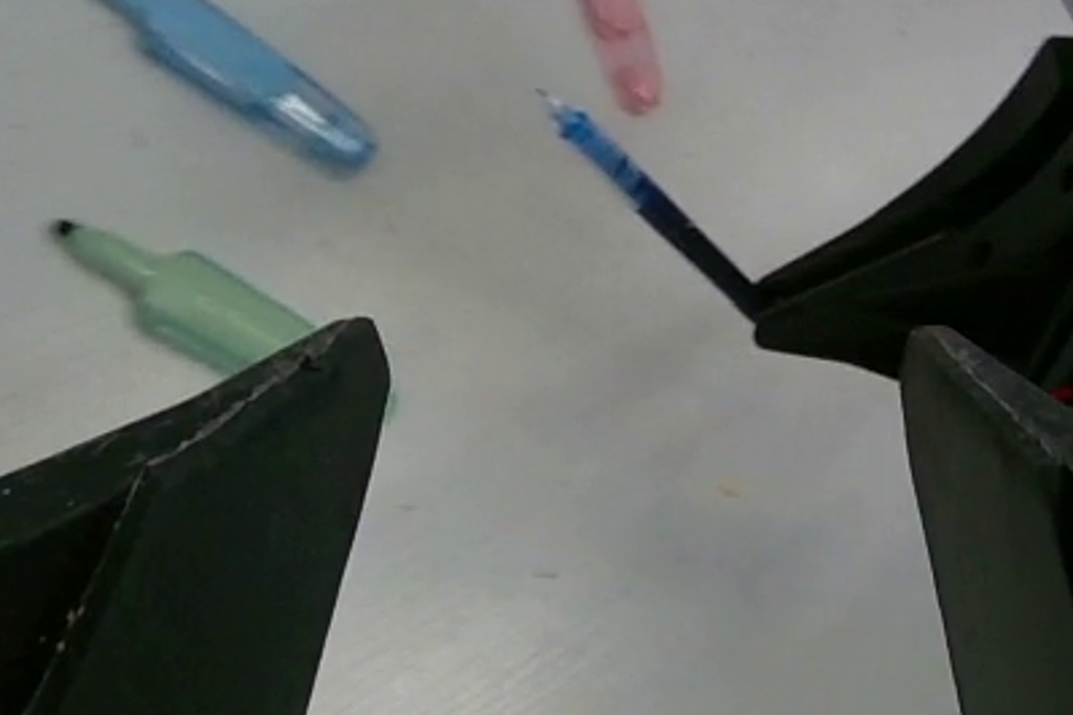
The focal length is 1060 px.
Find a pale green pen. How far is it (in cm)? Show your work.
Pixel: (197, 305)
Edges: (153, 338), (196, 254)
Size in pixels = √((196 − 153)² + (338 − 254)²) = 94 px
Real size ≈ 2.8 cm
Distance from the camera = focal length × real size / size in pixels = 1060 × 2.8 / 94 = 31.6 cm
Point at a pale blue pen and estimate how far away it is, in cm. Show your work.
Pixel: (192, 36)
Edges: (198, 88), (239, 25)
Size in pixels = √((239 − 198)² + (88 − 25)²) = 75 px
Real size ≈ 2.6 cm
Distance from the camera = focal length × real size / size in pixels = 1060 × 2.6 / 75 = 36.7 cm
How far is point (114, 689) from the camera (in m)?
0.08
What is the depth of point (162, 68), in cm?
35.6
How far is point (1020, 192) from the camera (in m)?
0.27
